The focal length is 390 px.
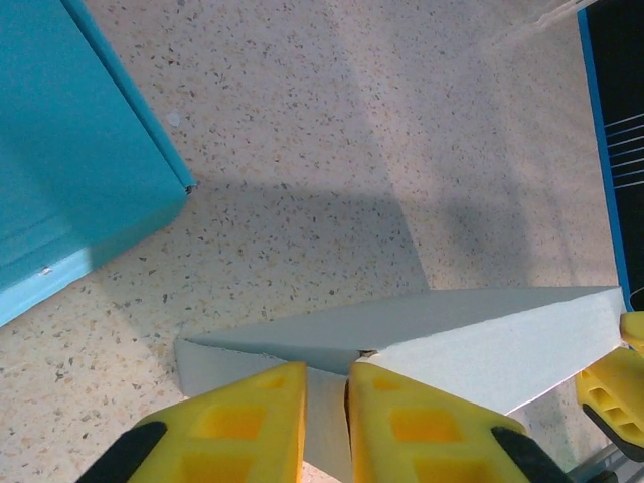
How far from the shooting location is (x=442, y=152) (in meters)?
0.351

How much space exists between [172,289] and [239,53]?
0.148m

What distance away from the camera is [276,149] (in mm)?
244

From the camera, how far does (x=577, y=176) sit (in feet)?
1.762

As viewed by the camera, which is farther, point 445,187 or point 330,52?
point 445,187

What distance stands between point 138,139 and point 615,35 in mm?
831

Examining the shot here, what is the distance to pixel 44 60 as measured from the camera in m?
0.149

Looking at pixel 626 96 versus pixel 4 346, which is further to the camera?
pixel 626 96

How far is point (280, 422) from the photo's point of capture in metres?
0.064

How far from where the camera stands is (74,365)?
0.165m

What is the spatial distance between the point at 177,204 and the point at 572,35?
70.8cm

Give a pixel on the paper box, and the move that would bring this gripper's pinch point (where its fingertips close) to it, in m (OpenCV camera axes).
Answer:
(483, 343), offset (0.054, 0.001, 0.041)

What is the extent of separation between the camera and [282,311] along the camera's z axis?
229 mm

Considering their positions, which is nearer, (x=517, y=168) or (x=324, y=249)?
(x=324, y=249)

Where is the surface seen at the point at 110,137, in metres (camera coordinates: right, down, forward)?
(-0.087, -0.042, 0.159)

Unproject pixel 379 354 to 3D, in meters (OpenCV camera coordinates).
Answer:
(0.015, 0.030, 0.104)

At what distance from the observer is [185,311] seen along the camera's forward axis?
7.74 inches

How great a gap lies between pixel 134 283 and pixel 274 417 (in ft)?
0.470
